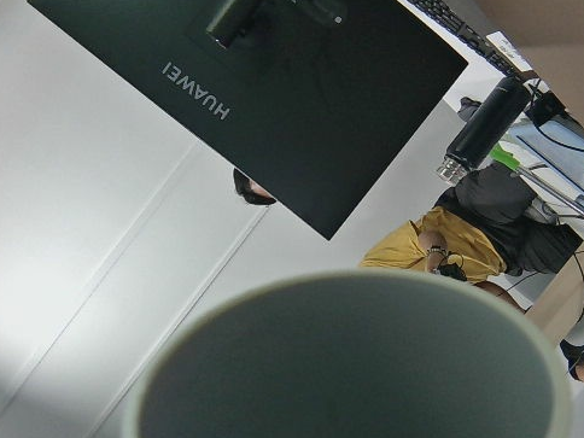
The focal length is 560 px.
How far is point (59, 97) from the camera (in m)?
2.35
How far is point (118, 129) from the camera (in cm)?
242.6
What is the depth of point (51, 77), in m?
2.33
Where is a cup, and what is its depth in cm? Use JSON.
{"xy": [367, 391], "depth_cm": 14.4}
